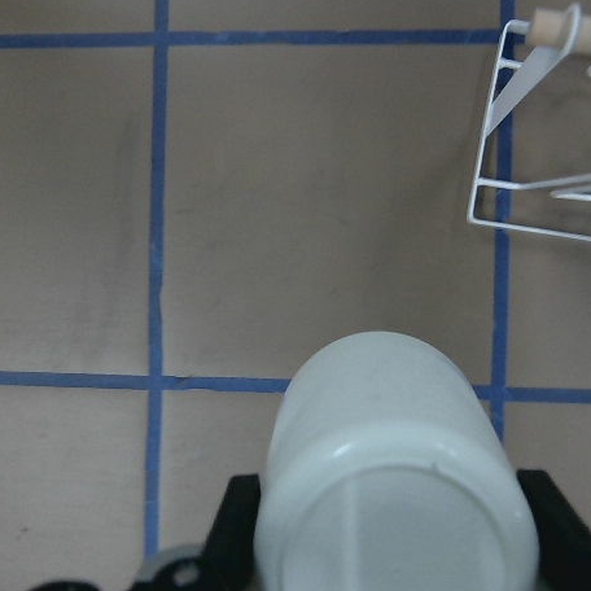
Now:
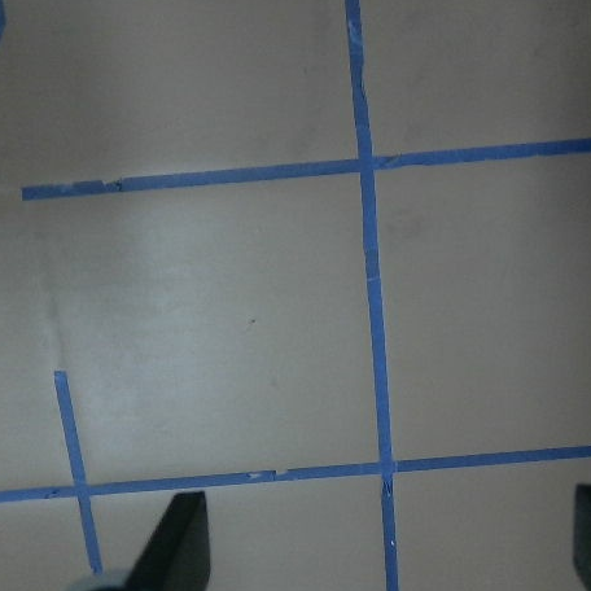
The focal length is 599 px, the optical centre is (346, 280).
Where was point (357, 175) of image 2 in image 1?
[145, 392]
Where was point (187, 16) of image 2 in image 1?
out of view
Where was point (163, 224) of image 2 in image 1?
out of view
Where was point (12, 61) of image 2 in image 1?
out of view
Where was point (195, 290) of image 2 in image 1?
out of view
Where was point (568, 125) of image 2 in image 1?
hidden
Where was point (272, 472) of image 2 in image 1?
out of view
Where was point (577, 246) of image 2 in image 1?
hidden
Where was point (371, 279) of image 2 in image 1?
[150, 501]
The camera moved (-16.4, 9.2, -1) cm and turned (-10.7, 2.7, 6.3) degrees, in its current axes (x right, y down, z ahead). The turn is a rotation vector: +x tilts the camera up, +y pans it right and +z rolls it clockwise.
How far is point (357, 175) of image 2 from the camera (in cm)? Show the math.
Same point in image 1: (145, 392)
Lens distortion: small
With the camera's turn undone = (145, 392) rotated by (10.7, -2.7, -6.3) degrees = (125, 303)
Parallax in x = 125 - 357 = -232 px
Pixels from centre = 125 - 346 = -221 px
Depth = (focal length * move right - pixels from centre * move ahead) / parallax = (599 * (-16.4) - (-221) * (-1)) / (-232) = (-9823.6 - 221) / (-232) = -10044.6 / (-232) = 43.3 cm
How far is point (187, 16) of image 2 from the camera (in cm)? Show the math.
Same point in image 1: out of view, so can't triangulate
Depth by eye ~ 41.0 cm
